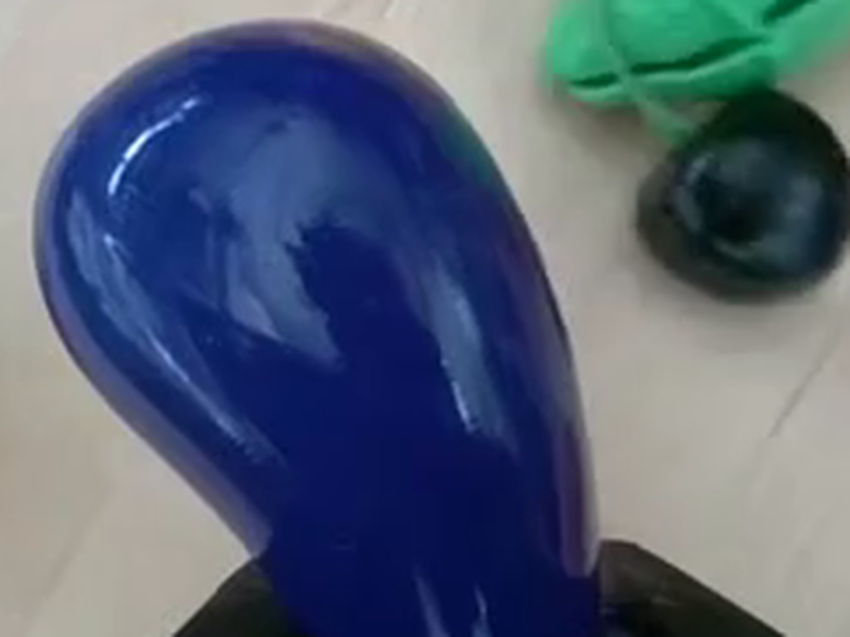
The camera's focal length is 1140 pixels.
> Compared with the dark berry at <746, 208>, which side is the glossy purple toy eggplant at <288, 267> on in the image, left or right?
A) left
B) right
A
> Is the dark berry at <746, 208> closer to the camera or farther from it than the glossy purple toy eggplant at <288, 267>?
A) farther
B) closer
A
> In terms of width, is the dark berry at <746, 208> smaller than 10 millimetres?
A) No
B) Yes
A
